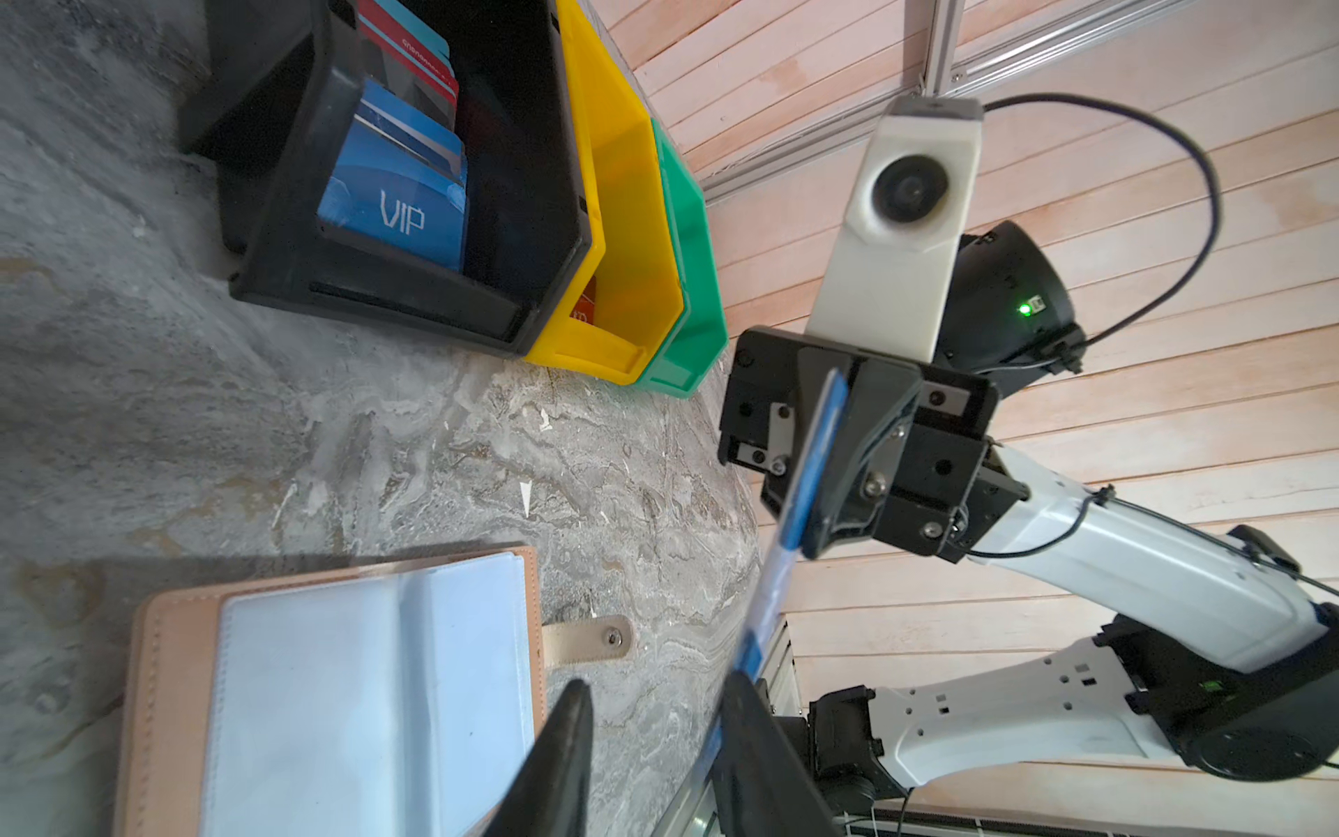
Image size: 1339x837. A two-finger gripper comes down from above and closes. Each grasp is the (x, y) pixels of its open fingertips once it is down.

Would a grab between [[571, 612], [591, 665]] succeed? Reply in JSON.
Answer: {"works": true}

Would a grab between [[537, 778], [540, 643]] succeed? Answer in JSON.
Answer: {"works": false, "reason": "misses"}

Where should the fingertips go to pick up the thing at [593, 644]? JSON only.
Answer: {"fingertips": [[582, 696], [584, 586]]}

